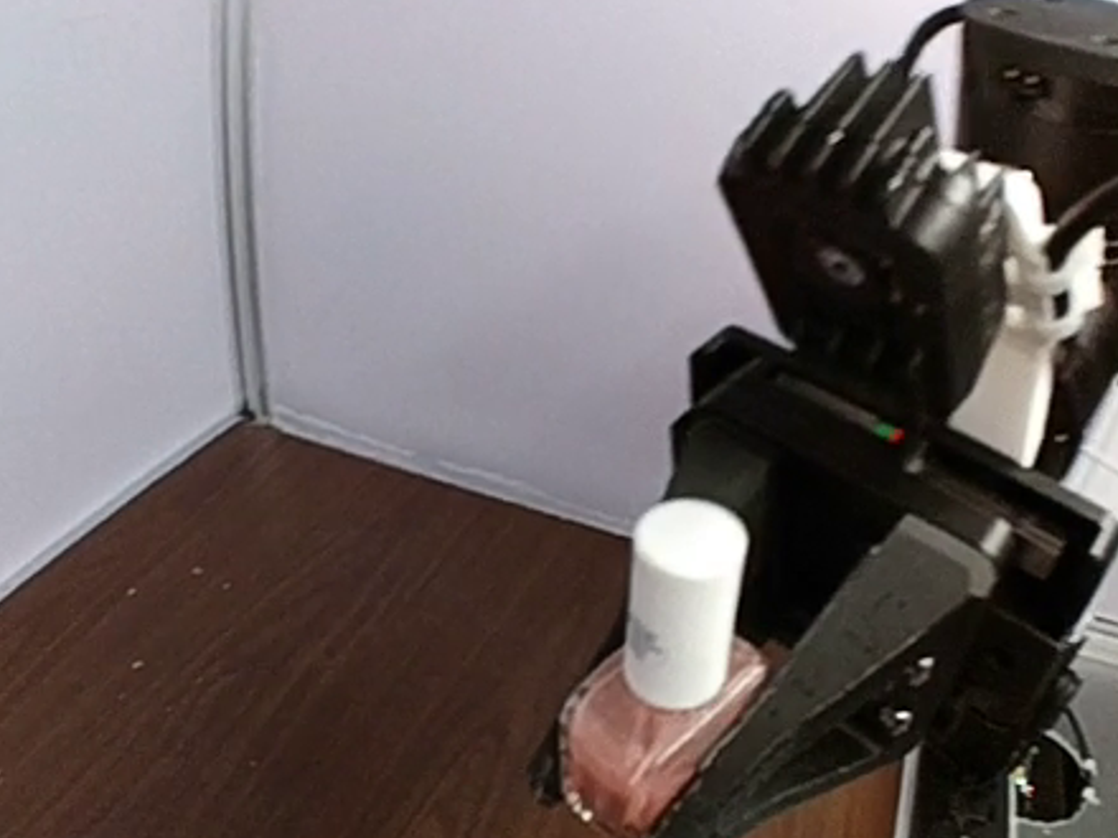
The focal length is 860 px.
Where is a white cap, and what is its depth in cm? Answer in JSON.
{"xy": [689, 539], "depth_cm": 11.8}
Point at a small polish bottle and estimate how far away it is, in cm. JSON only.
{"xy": [644, 719], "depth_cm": 13.4}
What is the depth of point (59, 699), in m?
0.516
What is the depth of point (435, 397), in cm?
83.1
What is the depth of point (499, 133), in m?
0.685
